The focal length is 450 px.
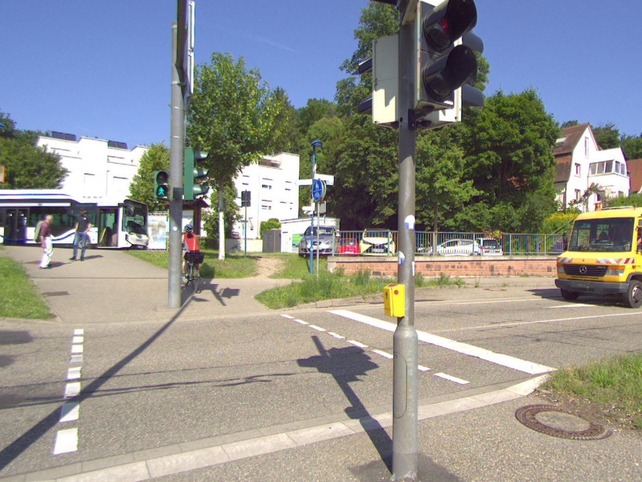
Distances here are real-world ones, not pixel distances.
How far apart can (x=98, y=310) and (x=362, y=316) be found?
507 centimetres

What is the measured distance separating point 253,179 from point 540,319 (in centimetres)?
5389

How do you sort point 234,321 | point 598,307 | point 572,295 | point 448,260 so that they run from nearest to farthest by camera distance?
point 234,321 < point 598,307 < point 572,295 < point 448,260

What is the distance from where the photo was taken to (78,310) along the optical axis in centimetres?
903

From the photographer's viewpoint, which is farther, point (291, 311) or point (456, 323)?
point (291, 311)

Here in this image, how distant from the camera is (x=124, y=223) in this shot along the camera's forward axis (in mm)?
24170

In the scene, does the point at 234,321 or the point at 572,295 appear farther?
the point at 572,295

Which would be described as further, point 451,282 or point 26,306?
point 451,282

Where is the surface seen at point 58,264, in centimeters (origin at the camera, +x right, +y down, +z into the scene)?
(-800, 71, 1444)

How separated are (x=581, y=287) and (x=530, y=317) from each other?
20.5 feet

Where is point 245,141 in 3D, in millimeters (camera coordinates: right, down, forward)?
(-2682, -3449, 16564)

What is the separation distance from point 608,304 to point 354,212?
35.2 m

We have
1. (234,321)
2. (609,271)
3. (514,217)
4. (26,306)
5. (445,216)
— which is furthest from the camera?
(445,216)

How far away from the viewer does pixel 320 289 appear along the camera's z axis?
36.7 feet

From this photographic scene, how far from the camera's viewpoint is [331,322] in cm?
804

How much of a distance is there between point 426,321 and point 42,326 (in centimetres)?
631

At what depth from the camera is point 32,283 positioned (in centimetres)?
1110

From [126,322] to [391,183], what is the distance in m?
6.54

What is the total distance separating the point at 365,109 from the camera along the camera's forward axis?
3.01m

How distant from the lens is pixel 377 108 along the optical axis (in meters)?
2.98

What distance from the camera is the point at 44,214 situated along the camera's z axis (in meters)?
14.9

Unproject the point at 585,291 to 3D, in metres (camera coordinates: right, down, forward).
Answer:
(8.48, 1.53, 13.94)

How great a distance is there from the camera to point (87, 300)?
9780 millimetres
